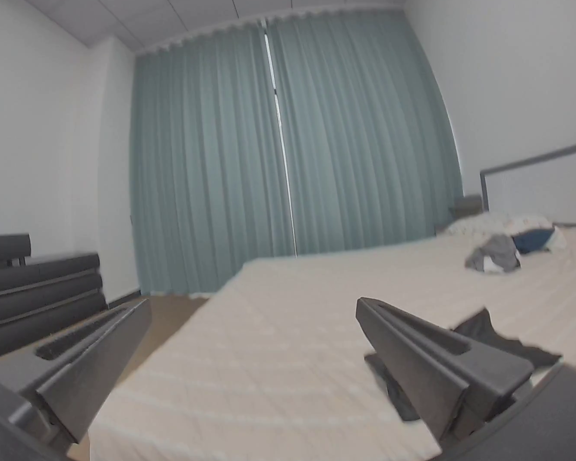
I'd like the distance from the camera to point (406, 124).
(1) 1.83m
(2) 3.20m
(1) 1.83m
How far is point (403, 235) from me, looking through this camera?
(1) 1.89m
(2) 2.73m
(1) 1.89m
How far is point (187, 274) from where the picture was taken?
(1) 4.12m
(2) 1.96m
(2) 1.96m
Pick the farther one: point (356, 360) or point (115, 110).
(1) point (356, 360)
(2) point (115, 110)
(2) point (115, 110)
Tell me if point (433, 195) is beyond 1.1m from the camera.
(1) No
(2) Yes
(2) Yes
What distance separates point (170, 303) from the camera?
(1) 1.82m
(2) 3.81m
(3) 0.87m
(1) 1.82m
